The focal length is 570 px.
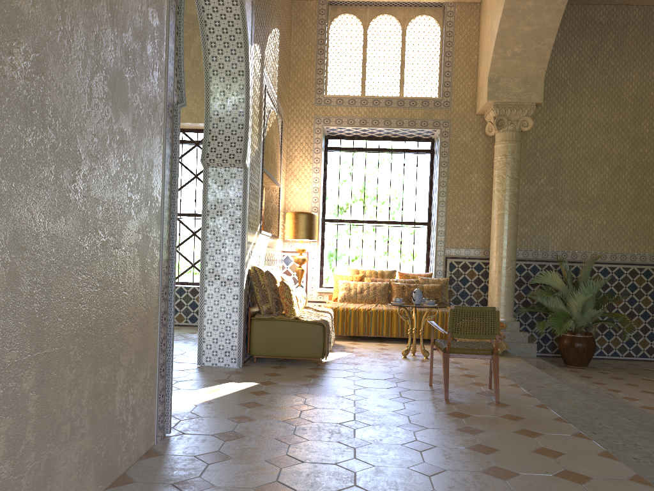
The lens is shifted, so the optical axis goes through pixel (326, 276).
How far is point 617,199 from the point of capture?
13363 mm

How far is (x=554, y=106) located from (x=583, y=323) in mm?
5260

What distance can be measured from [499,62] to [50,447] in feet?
38.5

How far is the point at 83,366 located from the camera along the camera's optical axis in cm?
365

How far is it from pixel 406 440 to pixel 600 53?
1184 cm

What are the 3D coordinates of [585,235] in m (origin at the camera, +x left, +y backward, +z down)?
(-6.13, -13.43, -0.99)

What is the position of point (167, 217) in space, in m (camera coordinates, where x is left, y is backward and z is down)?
(1.45, -5.16, -0.55)

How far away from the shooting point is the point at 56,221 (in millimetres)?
3254

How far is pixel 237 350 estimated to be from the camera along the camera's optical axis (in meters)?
8.79

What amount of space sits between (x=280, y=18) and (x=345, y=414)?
8.92 meters

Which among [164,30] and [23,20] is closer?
[23,20]

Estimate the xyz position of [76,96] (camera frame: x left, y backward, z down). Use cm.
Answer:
(152, -343, -109)

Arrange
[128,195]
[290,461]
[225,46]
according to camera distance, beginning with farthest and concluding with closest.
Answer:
[225,46]
[290,461]
[128,195]

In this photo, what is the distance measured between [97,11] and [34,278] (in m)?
1.83

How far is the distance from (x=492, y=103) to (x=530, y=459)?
9403 millimetres

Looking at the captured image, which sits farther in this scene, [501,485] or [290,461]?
[290,461]

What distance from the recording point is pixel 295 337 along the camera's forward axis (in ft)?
30.0

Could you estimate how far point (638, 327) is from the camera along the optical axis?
1342 centimetres

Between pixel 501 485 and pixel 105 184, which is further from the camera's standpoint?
pixel 501 485

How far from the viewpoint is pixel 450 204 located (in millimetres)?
13555

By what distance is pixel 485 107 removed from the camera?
12.9 metres

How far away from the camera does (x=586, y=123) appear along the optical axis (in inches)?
526

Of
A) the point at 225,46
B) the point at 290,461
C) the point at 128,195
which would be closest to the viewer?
the point at 128,195
